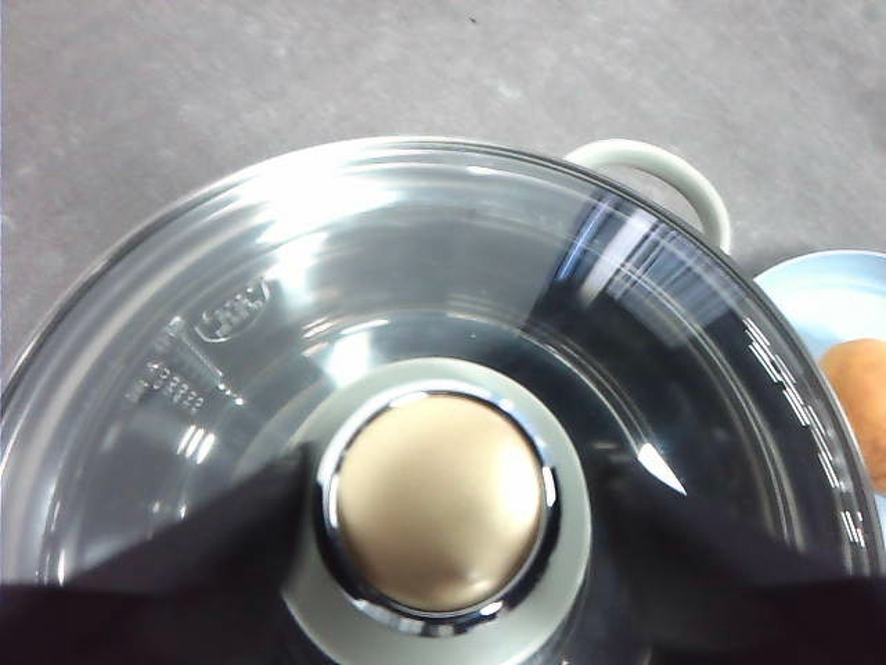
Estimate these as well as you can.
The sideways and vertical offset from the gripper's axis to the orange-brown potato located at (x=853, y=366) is 18.3 cm right and 4.4 cm down.
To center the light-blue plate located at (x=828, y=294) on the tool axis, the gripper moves 20.6 cm right and 3.0 cm down.
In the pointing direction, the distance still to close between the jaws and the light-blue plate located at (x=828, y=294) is 21.8 cm.
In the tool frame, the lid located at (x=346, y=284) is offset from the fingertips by 3.8 cm left, 0.9 cm up and 10.1 cm forward.
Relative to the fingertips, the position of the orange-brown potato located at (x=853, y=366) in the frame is higher.
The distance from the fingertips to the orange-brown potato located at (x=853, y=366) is 24.1 cm.
